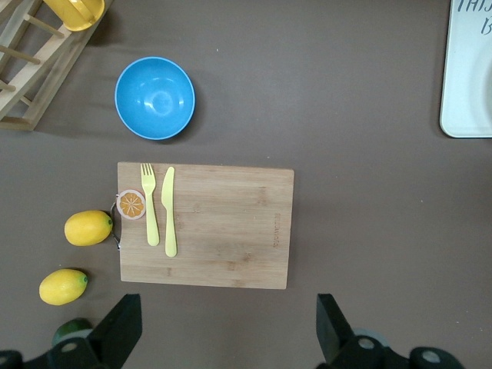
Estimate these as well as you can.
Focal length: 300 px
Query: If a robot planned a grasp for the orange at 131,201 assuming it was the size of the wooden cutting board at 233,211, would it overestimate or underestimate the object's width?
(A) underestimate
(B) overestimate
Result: (B)
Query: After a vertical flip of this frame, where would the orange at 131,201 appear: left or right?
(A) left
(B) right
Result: (A)
